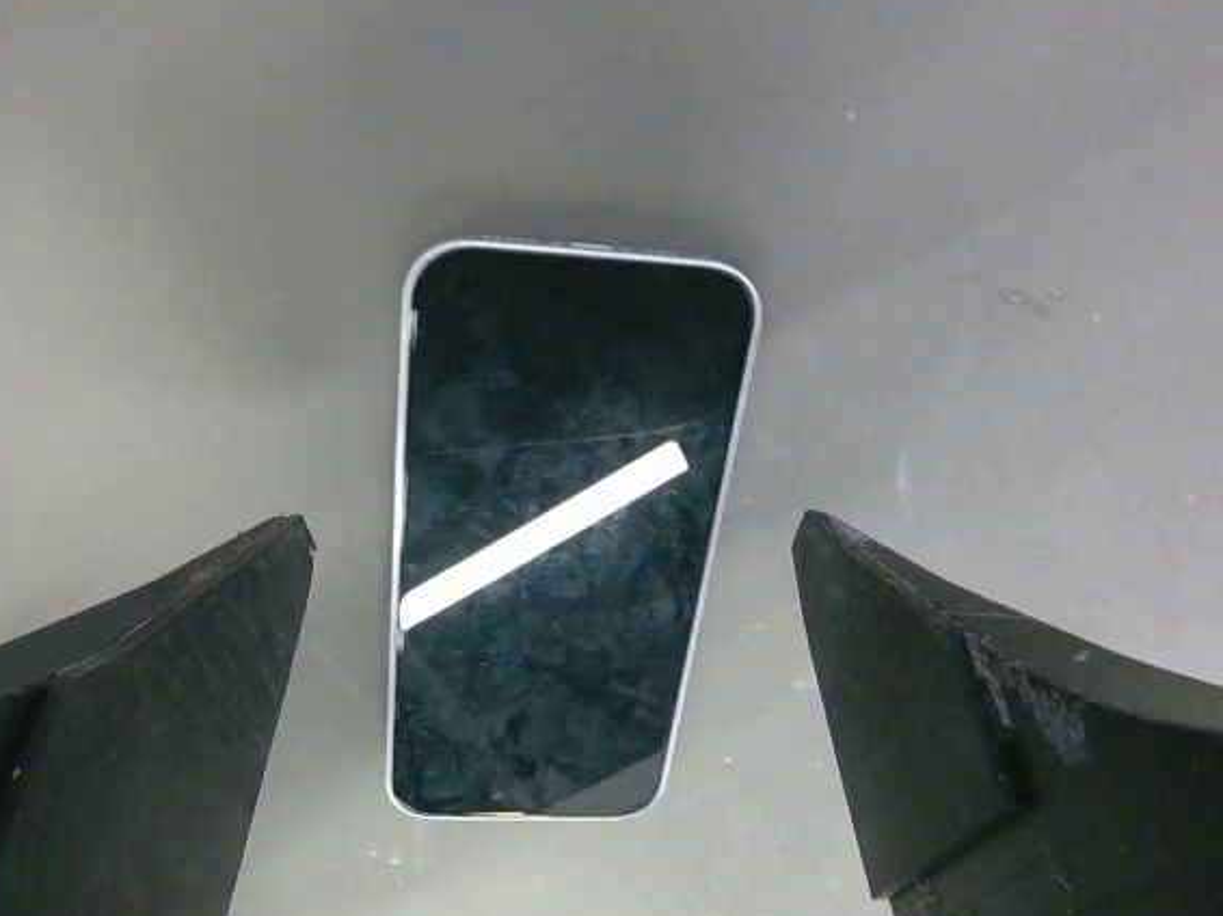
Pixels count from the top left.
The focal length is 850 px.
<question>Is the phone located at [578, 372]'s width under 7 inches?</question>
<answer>Yes</answer>
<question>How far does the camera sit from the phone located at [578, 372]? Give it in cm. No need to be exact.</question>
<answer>17</answer>
